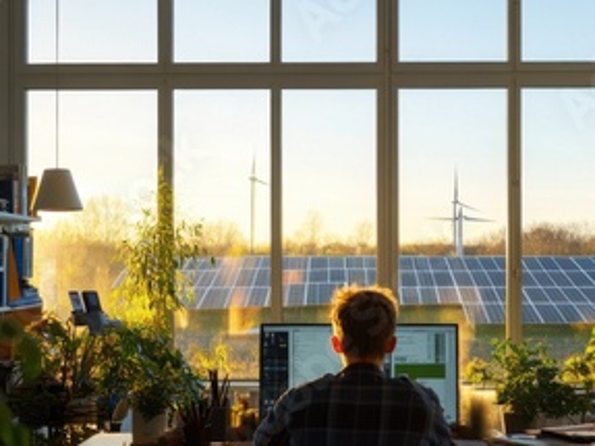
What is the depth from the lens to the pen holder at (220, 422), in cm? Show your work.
Edges: (220, 407), (218, 441)
True size across the line of sight ~ 11.2 cm
Size in the image = sqrt((220 - 218)**2 + (441 - 407)**2) = 34 px
Focal length ~ 1280 px
Depth = focal length * true size / size in the image = 1280 * 11.2 / 34 = 421.6 cm
